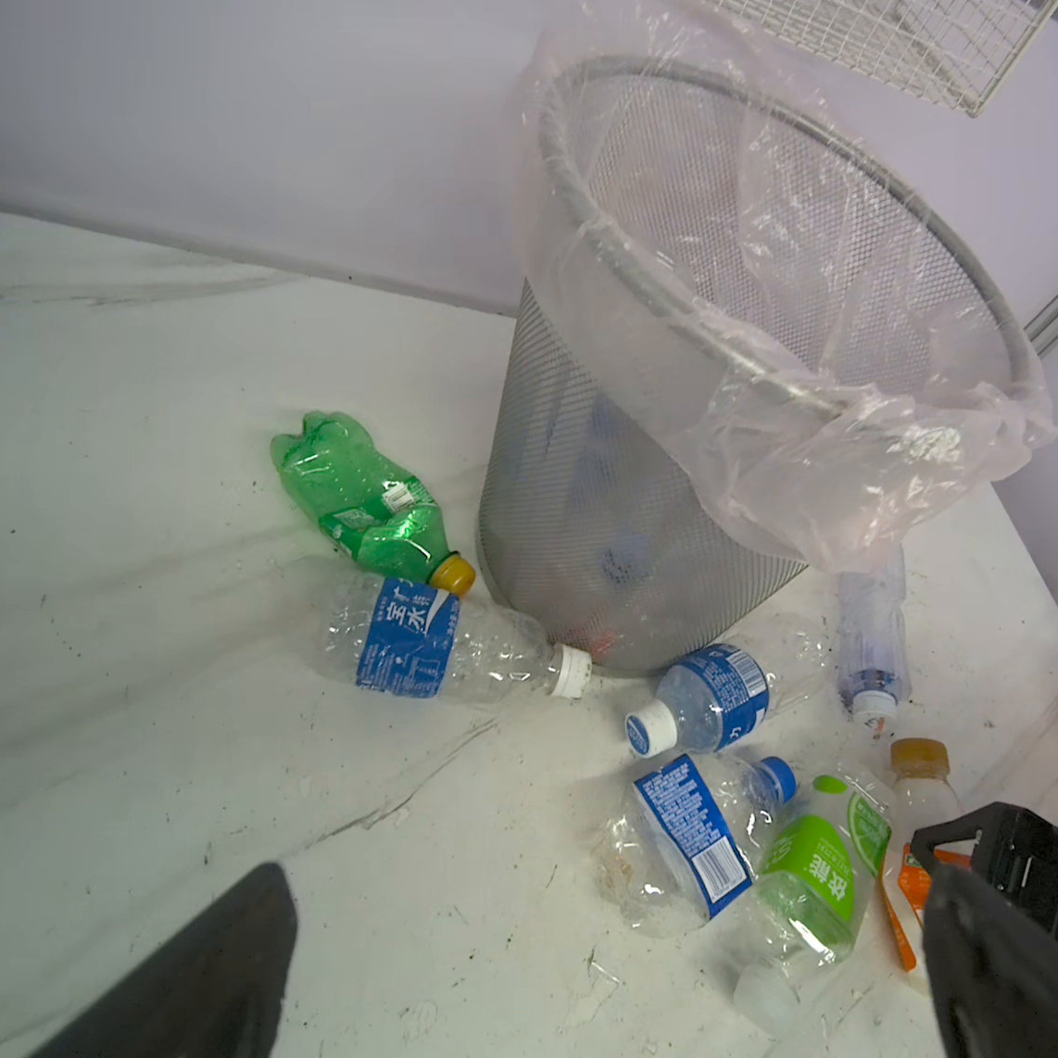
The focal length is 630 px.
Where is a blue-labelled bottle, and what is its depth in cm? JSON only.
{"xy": [417, 640], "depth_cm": 35.7}
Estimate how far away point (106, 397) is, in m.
0.431
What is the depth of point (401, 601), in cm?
36.1
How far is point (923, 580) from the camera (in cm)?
64.7
